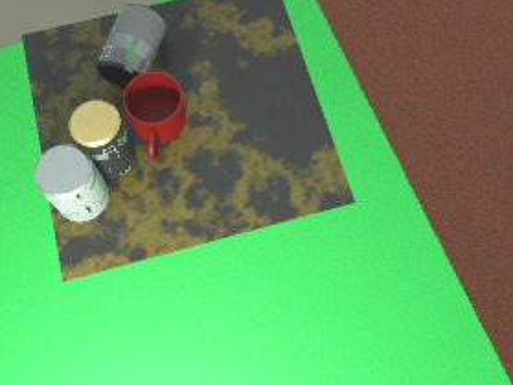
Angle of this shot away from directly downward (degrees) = 19
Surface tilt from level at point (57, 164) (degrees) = 0
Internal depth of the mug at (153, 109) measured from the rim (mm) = 65
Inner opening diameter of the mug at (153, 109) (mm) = 77
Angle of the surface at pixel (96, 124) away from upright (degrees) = 90
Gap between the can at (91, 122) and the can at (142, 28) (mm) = 77
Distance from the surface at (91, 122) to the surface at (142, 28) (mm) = 189
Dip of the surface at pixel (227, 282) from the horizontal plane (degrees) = 0
